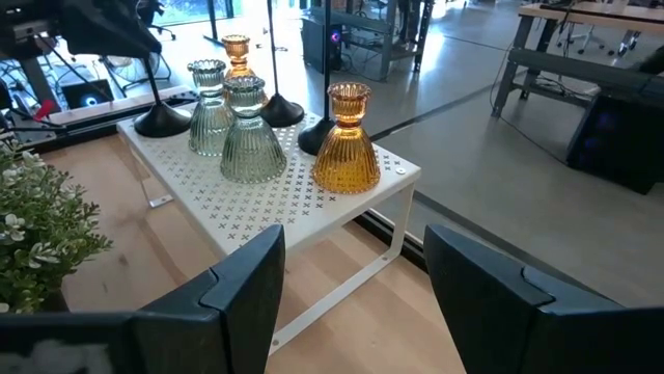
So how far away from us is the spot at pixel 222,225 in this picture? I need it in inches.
About 11.2 in from the camera.
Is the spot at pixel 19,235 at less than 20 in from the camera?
yes
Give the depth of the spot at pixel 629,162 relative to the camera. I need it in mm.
The spot at pixel 629,162 sits about 2147 mm away.
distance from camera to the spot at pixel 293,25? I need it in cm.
The spot at pixel 293,25 sits about 416.6 cm away.
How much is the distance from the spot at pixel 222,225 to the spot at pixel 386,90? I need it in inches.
Straight line: 128.9 in.
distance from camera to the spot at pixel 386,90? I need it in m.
3.342 m or so.
